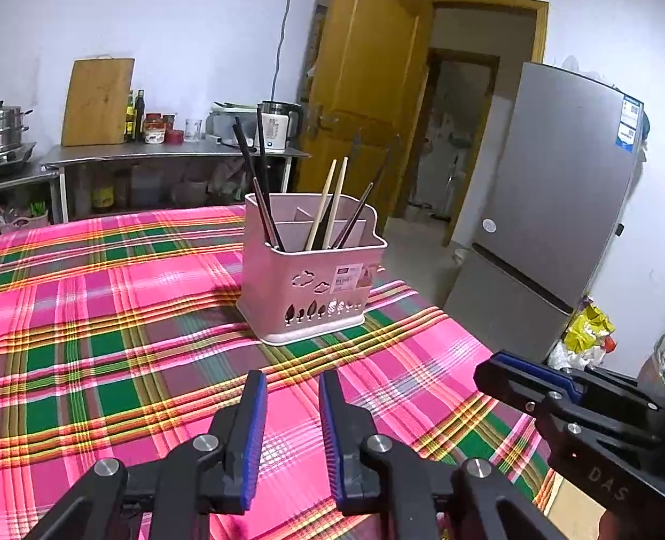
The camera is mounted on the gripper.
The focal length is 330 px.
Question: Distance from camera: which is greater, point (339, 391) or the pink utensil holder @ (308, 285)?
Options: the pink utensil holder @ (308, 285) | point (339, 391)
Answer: the pink utensil holder @ (308, 285)

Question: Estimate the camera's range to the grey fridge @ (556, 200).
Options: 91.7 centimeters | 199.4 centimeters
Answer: 91.7 centimeters

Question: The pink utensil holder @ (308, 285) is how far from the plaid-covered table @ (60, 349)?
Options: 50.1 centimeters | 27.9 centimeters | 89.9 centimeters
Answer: 27.9 centimeters

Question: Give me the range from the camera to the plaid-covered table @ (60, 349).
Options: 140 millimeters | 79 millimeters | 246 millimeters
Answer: 246 millimeters

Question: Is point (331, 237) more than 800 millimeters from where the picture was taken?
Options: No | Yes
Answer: No

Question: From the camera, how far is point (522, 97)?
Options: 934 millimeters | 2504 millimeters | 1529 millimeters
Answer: 934 millimeters

